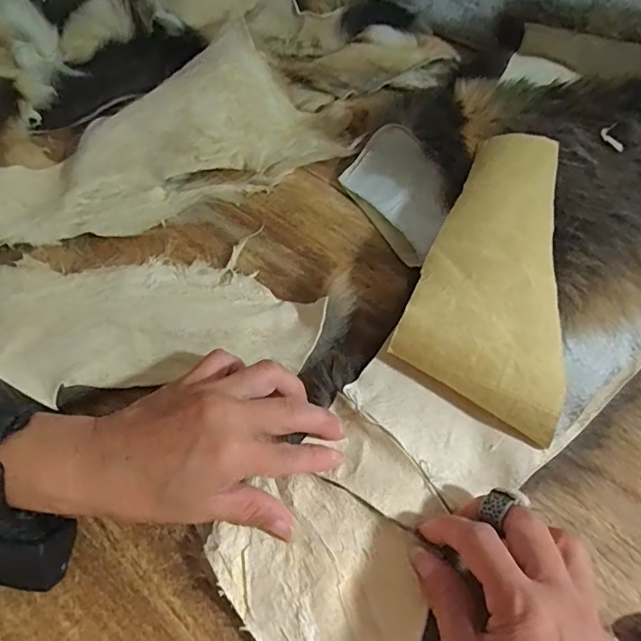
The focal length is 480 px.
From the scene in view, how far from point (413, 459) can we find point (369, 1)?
49.1 cm

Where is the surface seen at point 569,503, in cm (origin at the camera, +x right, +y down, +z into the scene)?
(14.5, 10.7, 27.9)

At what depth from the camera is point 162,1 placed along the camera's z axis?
0.489m

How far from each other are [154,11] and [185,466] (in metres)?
0.478

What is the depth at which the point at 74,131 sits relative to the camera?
45.4 centimetres

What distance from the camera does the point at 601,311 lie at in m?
0.314

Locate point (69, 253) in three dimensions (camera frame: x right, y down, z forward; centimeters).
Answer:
(-19.4, -5.2, 37.0)

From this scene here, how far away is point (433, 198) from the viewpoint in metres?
0.379

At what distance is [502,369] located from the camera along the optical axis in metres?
0.281

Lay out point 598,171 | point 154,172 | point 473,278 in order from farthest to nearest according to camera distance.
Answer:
point 154,172 → point 598,171 → point 473,278

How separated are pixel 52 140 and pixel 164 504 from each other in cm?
38.3

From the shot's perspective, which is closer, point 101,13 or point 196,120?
point 196,120

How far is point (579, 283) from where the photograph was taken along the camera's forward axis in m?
0.320

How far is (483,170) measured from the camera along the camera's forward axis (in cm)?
35.8

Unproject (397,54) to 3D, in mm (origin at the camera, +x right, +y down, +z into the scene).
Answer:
(78, -268, 483)

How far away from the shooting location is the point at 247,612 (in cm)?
24.6

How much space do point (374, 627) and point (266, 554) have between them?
0.217 ft

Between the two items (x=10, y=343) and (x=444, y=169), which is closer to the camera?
(x=10, y=343)

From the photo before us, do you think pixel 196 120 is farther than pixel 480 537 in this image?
Yes

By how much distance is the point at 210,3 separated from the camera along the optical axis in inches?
19.12

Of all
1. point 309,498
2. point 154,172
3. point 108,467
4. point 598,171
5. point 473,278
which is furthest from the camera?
point 154,172

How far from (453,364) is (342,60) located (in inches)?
13.46
